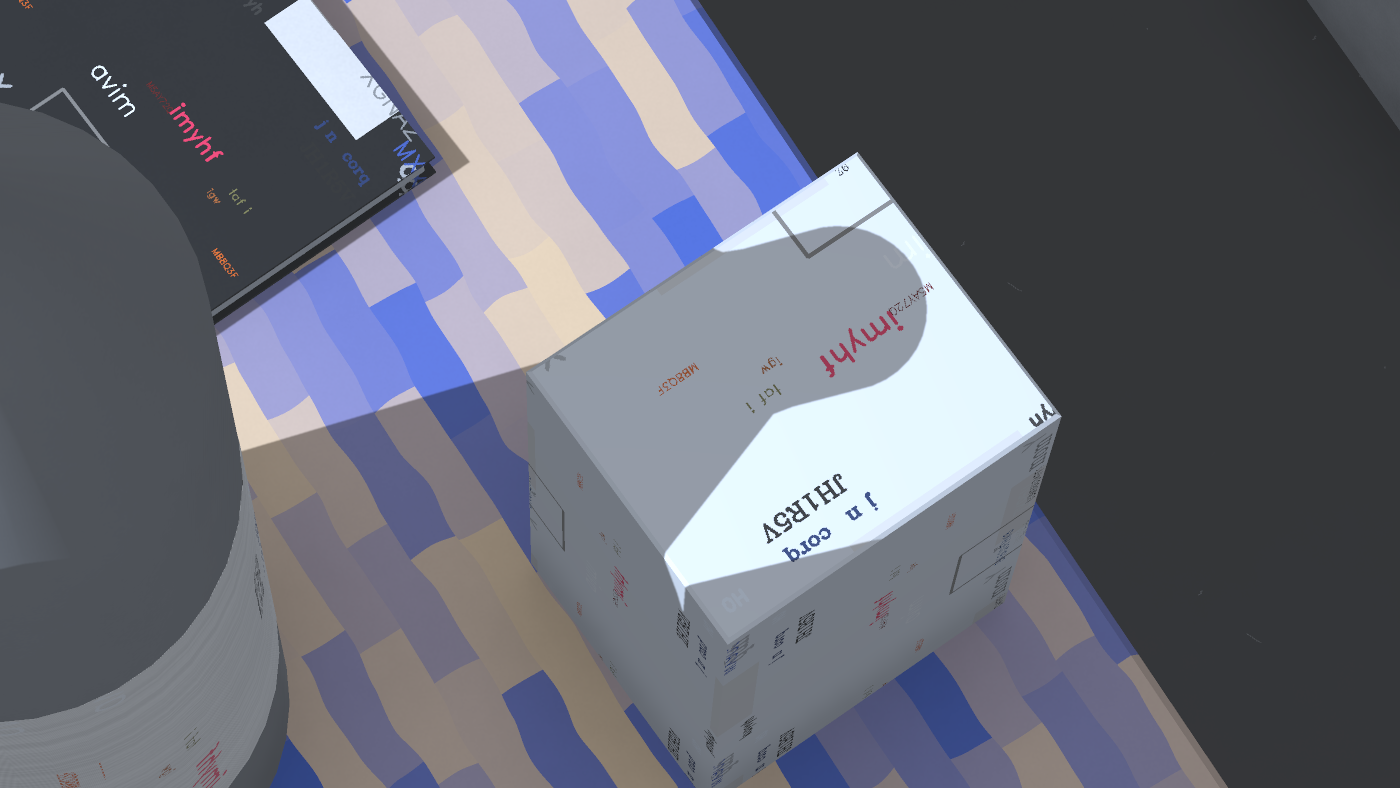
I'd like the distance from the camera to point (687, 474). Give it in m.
0.905 m.
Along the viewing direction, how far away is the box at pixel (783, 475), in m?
0.906 m.
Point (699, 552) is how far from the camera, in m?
0.901 m.
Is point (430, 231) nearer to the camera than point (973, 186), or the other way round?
Point (430, 231).
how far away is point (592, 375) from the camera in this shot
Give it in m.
0.911 m.
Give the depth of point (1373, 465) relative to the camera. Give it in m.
1.691 m.
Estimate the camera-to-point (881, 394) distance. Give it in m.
0.911 m.
